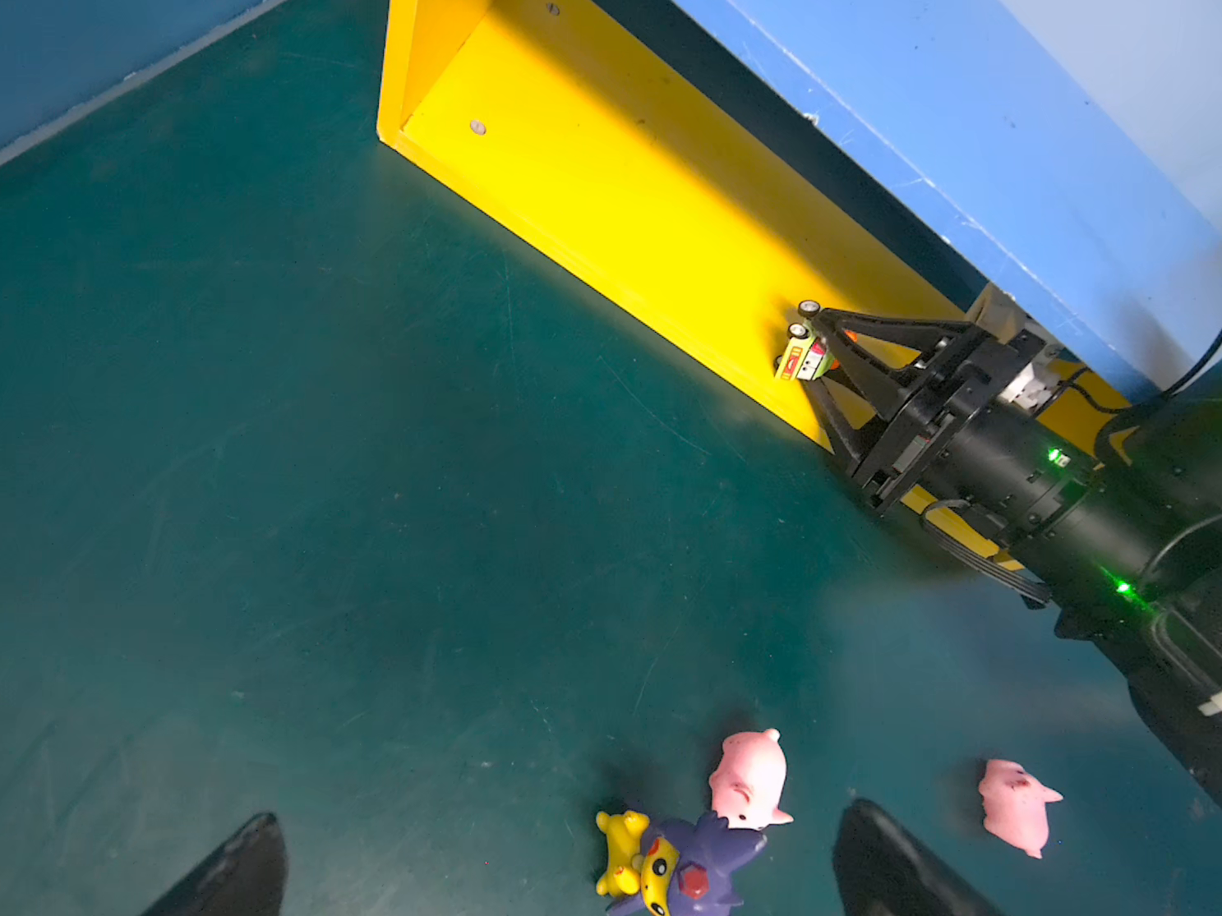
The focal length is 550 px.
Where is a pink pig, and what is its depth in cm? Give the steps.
Location: (748, 780)
Edge pixels: (709, 785), (784, 776)
Size in pixels = sqrt((784 - 709)^2 + (785 - 776)^2) = 76 px
Physical size ≈ 3.5 cm
Depth = focal length * physical size / size in pixels = 550 * 3.5 / 76 = 25.3 cm
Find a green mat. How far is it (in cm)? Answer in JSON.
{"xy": [207, 486], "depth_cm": 22.0}
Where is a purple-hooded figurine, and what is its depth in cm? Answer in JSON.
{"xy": [677, 877], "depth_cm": 20.4}
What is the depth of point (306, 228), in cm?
26.2
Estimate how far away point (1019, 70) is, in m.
0.29
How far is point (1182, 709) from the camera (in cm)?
20.5
